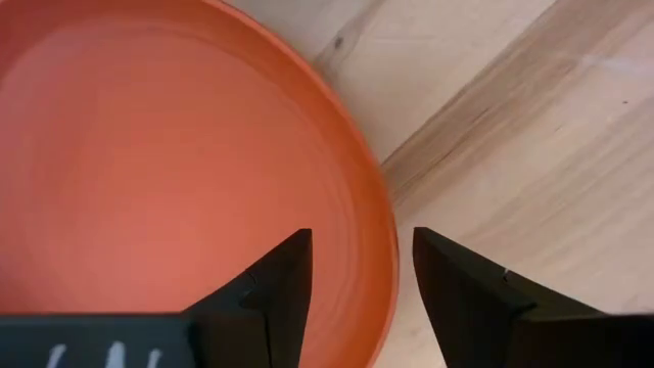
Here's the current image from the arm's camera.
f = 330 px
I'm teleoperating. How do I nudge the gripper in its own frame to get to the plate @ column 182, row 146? 0.075 m left; 0.022 m up; 0.046 m forward
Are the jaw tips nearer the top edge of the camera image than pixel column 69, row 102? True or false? false
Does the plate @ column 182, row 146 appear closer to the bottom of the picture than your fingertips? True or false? false
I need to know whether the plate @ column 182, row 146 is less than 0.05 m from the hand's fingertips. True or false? false
